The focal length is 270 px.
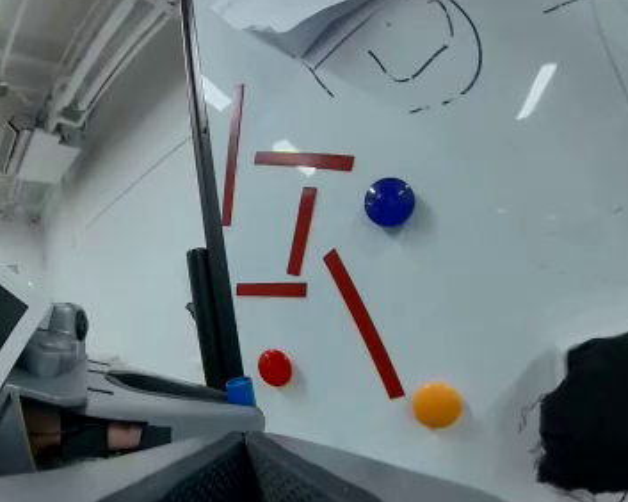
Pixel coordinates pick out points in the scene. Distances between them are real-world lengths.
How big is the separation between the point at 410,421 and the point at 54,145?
3173 millimetres

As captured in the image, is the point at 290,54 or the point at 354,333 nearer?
the point at 354,333

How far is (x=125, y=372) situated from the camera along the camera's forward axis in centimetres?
12.2

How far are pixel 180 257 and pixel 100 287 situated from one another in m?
1.28

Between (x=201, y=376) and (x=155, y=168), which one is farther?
(x=155, y=168)

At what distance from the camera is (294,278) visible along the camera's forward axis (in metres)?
0.20

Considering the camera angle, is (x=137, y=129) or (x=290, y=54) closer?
(x=290, y=54)

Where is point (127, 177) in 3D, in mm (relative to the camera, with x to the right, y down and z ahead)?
(-1459, -664, 1839)

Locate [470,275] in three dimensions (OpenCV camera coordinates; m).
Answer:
(0.091, 0.011, 0.152)

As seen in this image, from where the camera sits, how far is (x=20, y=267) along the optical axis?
101.54 inches

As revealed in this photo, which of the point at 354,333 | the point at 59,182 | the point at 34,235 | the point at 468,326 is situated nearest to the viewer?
the point at 468,326

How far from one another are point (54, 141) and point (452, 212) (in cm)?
308.2

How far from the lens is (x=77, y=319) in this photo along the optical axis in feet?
0.34

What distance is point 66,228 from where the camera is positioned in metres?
2.45

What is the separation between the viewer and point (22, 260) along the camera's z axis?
2.61 m

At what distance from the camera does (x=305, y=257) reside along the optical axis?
19.3cm

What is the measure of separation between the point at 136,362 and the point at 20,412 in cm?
225.7

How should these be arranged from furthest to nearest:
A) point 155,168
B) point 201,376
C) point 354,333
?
point 155,168
point 201,376
point 354,333

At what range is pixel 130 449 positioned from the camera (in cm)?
7.5

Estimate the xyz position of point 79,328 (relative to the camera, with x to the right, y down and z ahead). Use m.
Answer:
(-0.123, 0.037, 0.103)

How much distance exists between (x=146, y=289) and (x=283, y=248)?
6.164 ft

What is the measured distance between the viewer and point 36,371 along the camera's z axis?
0.192 feet

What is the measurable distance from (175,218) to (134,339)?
41.61 inches
